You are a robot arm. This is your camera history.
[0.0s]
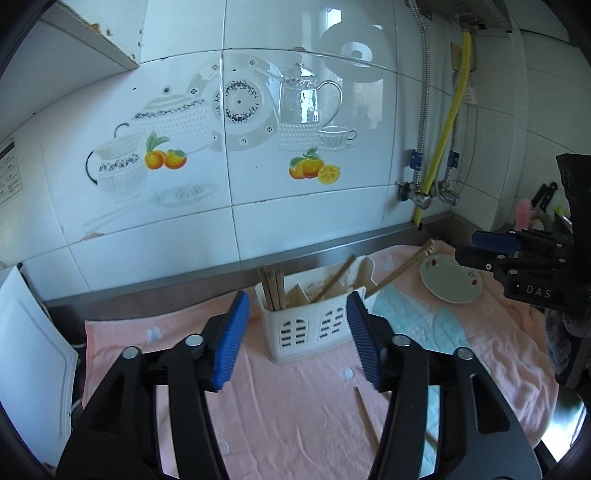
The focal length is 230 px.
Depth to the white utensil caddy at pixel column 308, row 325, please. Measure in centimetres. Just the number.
31.0
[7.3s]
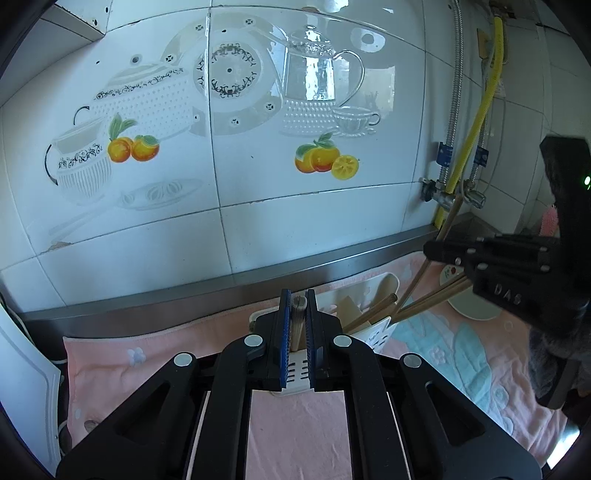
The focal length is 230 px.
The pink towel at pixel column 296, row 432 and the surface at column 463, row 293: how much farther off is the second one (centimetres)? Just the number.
17.8
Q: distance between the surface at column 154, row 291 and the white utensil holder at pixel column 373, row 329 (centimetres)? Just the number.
30.2
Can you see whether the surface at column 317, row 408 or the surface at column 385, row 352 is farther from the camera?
surface at column 385, row 352
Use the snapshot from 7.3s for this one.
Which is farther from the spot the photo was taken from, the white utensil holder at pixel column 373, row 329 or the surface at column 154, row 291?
surface at column 154, row 291
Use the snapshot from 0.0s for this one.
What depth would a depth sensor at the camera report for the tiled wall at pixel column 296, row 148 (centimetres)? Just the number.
34.6
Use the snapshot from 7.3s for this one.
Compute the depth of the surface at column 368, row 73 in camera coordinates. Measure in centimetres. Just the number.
23.4
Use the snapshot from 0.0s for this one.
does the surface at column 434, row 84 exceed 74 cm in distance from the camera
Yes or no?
No
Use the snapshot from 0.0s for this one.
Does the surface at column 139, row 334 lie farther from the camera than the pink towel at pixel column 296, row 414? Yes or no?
Yes
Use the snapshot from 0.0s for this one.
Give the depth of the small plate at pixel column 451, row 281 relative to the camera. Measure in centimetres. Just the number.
47.9
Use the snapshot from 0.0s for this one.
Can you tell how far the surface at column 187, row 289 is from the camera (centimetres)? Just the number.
36.4
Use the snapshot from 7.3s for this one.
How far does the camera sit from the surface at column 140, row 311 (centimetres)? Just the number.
26.7
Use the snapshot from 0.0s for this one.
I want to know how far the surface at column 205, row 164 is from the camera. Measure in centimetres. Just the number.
30.3
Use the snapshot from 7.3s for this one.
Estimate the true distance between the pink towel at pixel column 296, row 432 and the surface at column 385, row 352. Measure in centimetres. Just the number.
19.6
